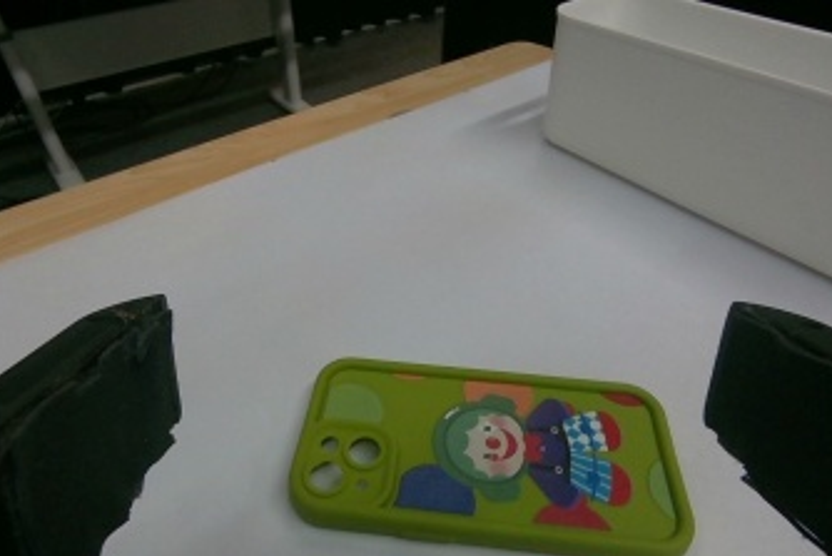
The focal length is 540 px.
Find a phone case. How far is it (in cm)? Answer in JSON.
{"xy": [501, 460], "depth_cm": 21.4}
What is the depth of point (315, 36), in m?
2.326
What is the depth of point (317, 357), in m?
0.266
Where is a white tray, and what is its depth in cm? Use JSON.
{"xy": [748, 113], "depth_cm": 29.4}
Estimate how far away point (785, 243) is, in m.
0.313
